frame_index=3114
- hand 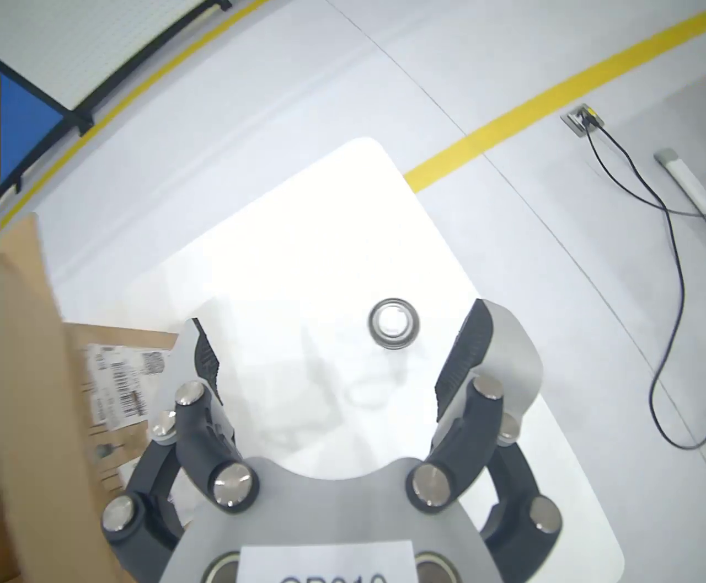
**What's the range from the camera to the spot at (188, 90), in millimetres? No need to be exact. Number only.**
1422

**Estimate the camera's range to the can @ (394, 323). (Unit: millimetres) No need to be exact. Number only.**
218

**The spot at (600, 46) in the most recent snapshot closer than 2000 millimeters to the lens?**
Yes

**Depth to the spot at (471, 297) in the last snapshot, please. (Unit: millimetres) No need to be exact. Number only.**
299

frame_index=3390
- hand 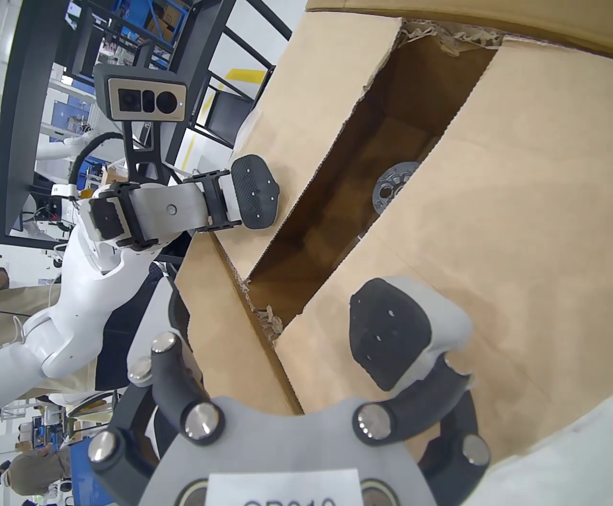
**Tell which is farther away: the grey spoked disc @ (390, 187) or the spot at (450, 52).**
grey spoked disc @ (390, 187)

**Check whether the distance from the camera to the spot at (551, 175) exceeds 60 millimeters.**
Yes

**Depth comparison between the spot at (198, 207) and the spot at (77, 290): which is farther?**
spot at (77, 290)

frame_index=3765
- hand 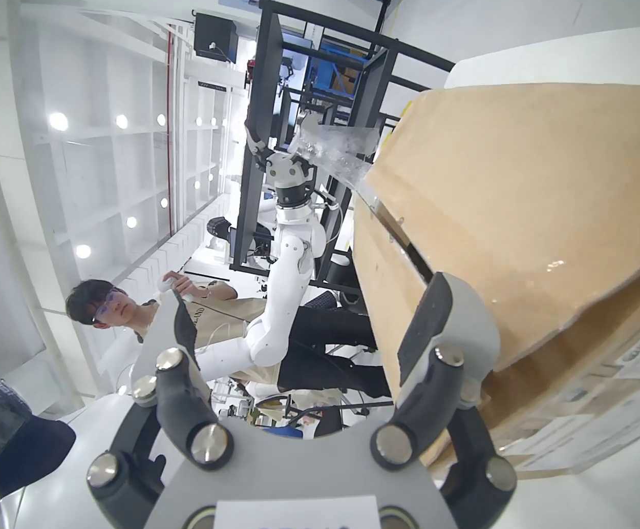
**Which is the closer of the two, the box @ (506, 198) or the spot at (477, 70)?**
box @ (506, 198)

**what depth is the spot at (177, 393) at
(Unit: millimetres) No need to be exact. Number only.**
68

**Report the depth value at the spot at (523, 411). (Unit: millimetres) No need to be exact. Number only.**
114

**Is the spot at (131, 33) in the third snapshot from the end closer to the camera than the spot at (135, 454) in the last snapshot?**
No

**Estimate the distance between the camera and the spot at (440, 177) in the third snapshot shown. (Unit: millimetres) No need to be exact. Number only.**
205

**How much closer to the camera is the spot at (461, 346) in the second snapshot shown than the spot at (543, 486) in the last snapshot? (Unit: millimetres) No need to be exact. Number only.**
144

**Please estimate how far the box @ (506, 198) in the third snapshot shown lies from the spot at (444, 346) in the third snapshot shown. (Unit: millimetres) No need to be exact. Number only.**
113

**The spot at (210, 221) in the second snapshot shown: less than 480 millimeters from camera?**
Yes

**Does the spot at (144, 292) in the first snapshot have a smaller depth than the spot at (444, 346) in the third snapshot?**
No

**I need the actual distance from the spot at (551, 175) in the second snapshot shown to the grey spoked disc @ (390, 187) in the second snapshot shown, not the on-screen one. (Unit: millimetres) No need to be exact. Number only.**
157

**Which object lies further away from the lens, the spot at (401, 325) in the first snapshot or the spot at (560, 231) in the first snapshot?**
spot at (560, 231) in the first snapshot

